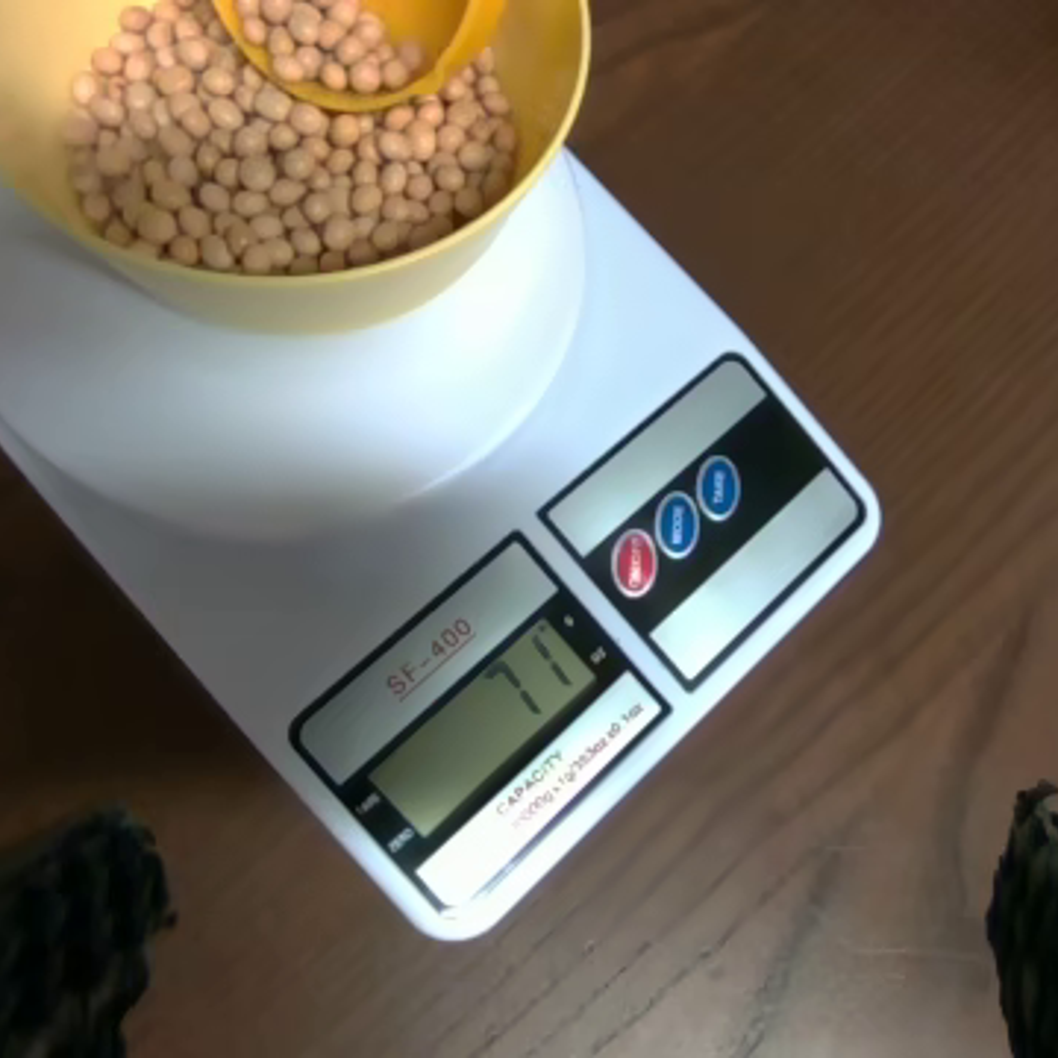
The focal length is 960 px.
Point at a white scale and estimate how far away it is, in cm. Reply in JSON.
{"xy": [471, 524], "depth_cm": 22.0}
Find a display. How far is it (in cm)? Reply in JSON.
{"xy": [536, 677], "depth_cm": 21.7}
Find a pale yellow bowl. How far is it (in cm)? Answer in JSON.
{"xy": [7, 45], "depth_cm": 18.6}
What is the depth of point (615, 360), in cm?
23.7
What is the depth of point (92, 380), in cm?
20.0
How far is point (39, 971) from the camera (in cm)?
8.4
